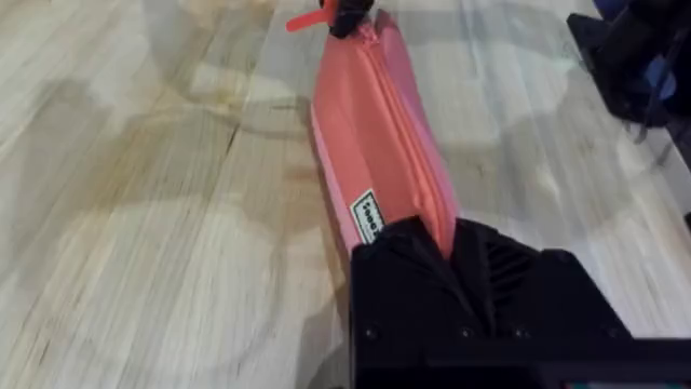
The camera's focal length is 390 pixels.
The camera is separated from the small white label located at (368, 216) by 9.2 in.
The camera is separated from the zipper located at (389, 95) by 8.8 in.
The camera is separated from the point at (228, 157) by 11.7 in.
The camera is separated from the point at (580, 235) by 12.8 in.
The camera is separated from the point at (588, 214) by 13.4 in.
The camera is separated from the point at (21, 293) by 8.5 in.
